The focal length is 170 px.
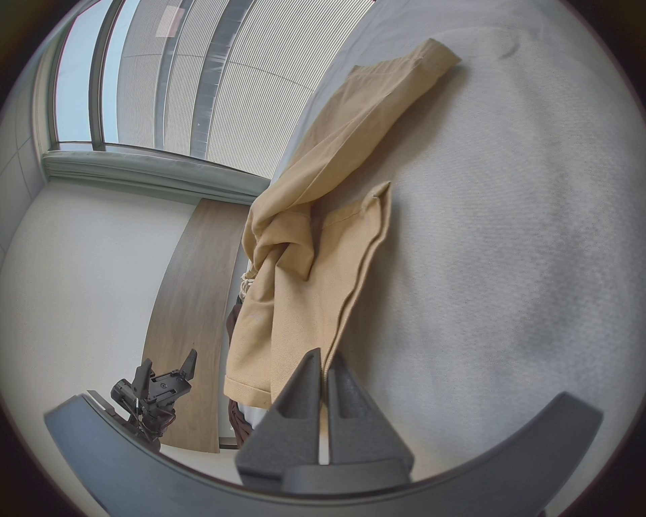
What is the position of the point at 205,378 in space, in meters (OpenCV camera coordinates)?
(-0.536, 0.546, 0.607)

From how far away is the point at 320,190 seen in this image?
4.94 inches

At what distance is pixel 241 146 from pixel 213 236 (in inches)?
24.90

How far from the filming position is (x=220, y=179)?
3.340ft

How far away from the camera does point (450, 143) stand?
64 millimetres

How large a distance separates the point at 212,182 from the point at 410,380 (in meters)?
1.363

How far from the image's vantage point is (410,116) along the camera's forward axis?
8.8cm

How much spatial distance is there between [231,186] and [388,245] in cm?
128.2

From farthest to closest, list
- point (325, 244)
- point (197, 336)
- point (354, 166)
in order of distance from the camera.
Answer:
1. point (197, 336)
2. point (325, 244)
3. point (354, 166)

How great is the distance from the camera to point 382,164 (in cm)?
10.8

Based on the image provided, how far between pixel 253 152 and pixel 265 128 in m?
0.192

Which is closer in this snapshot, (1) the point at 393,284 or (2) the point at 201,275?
(1) the point at 393,284

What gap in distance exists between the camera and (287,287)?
14.6cm

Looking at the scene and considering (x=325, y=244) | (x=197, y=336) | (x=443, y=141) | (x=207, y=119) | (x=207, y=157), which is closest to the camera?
(x=443, y=141)

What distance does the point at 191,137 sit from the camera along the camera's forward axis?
868 millimetres

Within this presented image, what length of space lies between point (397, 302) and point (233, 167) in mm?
1402

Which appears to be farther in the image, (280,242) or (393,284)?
(280,242)

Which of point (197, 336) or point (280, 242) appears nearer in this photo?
point (280, 242)

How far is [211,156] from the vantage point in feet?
3.281

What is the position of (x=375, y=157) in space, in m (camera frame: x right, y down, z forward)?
(0.040, -0.075, 0.116)

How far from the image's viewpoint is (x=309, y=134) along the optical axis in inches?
8.92

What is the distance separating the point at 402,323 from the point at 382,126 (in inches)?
4.47

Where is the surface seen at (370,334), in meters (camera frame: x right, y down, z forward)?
(0.027, 0.043, 0.093)
